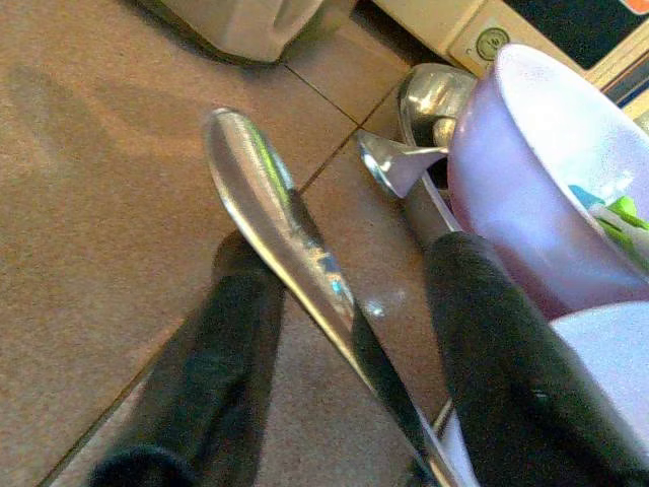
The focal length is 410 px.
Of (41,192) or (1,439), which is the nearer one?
(1,439)

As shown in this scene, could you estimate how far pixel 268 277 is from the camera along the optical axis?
0.274 ft

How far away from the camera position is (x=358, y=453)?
11.1 centimetres

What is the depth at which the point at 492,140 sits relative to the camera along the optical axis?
0.448 feet

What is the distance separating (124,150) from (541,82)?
17.1cm

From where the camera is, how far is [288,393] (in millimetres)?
111

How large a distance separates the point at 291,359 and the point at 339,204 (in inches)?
2.73

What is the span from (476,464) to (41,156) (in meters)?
0.13

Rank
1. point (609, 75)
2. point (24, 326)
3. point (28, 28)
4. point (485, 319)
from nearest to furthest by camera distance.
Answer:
point (485, 319) → point (24, 326) → point (28, 28) → point (609, 75)

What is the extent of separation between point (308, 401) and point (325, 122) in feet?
0.41

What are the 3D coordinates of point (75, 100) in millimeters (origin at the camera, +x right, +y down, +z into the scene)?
(-81, -46, 131)

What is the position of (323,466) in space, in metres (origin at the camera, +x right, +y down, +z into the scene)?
(-0.001, 0.058, 0.106)

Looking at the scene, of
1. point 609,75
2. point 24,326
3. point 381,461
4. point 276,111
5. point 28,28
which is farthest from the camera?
point 609,75

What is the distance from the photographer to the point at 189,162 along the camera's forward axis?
0.14m

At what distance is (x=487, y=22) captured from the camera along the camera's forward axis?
0.24 meters

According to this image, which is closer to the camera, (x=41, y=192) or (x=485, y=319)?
(x=485, y=319)

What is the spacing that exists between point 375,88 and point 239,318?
0.618 feet

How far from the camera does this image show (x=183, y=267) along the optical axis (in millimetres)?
117

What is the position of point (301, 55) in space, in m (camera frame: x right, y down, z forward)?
(-0.013, -0.097, 0.210)

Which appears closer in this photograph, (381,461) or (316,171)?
(381,461)

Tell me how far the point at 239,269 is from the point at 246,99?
111 mm

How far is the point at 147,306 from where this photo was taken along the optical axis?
0.11 metres

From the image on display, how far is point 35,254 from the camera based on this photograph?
10.1 cm
